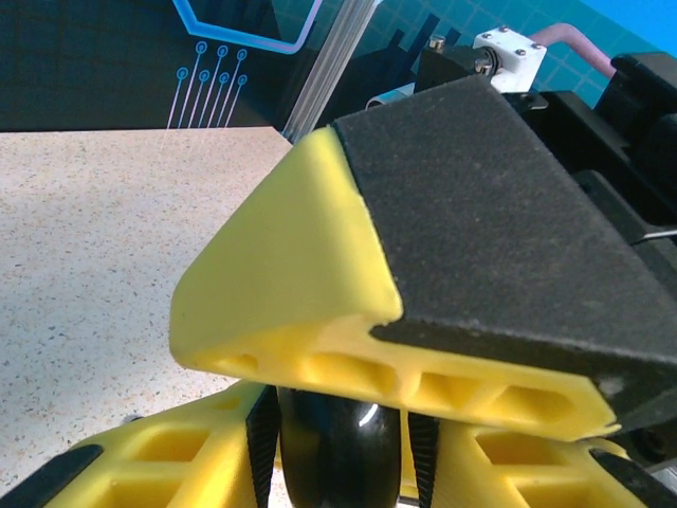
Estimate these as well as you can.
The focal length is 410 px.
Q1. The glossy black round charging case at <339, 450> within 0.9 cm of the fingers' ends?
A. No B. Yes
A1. A

